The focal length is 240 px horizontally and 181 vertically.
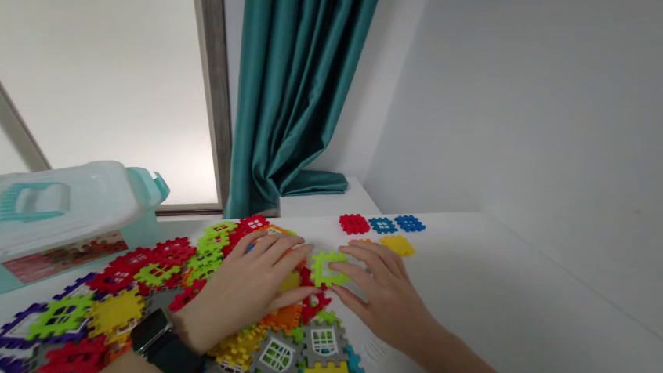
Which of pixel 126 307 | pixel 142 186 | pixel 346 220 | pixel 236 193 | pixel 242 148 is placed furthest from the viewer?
pixel 236 193

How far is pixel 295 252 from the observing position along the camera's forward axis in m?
0.315

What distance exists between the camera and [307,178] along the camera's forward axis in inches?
48.38

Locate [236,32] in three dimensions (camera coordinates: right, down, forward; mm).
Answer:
(-310, -671, 683)

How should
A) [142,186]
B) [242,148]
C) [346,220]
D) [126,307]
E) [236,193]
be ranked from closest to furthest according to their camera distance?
1. [126,307]
2. [142,186]
3. [346,220]
4. [242,148]
5. [236,193]

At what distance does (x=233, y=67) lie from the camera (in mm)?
771

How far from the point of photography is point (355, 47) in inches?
26.33

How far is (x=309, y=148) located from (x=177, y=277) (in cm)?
75.1

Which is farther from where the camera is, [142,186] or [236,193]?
[236,193]

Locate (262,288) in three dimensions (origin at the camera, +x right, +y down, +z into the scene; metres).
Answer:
(-0.076, 0.143, 0.287)

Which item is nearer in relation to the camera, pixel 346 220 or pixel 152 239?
pixel 152 239

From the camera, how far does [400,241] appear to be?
20.73 inches

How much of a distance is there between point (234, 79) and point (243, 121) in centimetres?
22.9

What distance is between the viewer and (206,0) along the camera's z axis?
1.936 ft

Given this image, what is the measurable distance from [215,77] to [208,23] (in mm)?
212

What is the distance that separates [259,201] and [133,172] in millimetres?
796

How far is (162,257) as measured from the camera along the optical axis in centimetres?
40.4

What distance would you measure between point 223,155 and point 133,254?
0.753 meters

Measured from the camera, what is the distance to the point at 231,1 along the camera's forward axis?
612 mm

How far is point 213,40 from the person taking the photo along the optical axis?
679 millimetres

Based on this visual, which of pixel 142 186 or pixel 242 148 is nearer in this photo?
pixel 142 186

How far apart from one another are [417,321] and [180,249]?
14.63 inches

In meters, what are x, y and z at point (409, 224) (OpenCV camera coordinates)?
(0.169, 0.107, 0.579)
